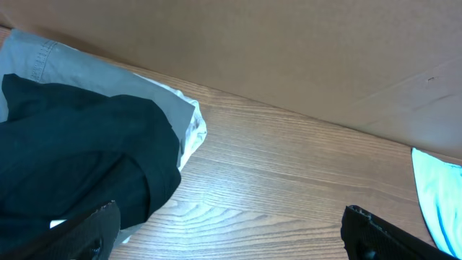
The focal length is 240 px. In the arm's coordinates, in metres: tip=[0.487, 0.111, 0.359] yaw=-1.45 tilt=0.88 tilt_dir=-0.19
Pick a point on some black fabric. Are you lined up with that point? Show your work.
Black fabric: at (89, 143)
Where the gripper would land if lowered vertically: (157, 218)
Offset right in the picture ≈ -0.102 m
Offset up in the picture ≈ 0.084 m
Picture right, in the arm's axes = (cos(yaw), sin(yaw)) = (cos(-1.45), sin(-1.45)) = (0.121, -0.993)
Picture up, in the arm's axes = (-sin(yaw), cos(yaw)) = (0.993, 0.121)
Move = offset right × picture right + offset up × picture up = -0.102 × (0.121, -0.993) + 0.084 × (0.993, 0.121) = (0.071, 0.111) m
Goal = tip + move = (0.487, 0.111) + (0.071, 0.111) = (0.558, 0.222) m
Distance to move = √(0.071² + 0.111²) = 0.132 m
Lined up (within 0.02 m)? 0.132 ≥ 0.02, so no
